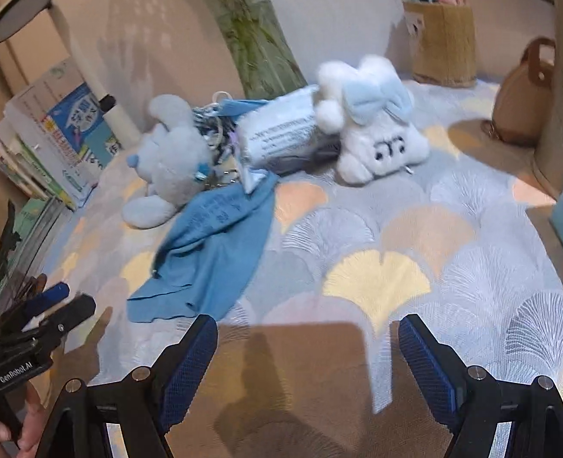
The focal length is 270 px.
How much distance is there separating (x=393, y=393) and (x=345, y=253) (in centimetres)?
8.1

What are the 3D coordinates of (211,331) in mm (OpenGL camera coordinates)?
(-31, -43, -105)

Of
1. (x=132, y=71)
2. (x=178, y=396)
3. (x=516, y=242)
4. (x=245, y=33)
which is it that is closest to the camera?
(x=178, y=396)

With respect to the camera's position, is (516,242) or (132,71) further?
(132,71)

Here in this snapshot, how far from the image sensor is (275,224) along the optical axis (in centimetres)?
18.3

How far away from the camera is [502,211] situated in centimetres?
12.2

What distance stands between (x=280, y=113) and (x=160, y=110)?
0.138m

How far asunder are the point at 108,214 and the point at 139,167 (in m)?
0.127

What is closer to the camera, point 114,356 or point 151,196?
point 114,356

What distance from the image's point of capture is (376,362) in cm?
10.4

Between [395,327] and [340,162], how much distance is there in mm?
113

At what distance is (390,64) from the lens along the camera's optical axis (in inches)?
6.02

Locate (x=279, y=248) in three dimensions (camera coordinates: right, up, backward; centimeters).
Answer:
(-0.2, -1.2, -16.8)

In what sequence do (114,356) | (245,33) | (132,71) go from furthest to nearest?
(132,71) > (245,33) > (114,356)

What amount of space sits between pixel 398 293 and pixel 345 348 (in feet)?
0.126

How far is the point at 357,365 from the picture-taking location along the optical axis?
0.350 feet

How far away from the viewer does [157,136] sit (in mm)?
239

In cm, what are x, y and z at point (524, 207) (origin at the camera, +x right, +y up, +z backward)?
(15.4, 1.7, -11.6)

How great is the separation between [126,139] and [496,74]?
2.179 feet

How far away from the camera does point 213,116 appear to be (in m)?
0.250

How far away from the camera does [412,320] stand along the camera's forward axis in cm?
9.5

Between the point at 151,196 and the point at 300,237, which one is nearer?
the point at 300,237

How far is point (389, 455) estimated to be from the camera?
7.4 centimetres
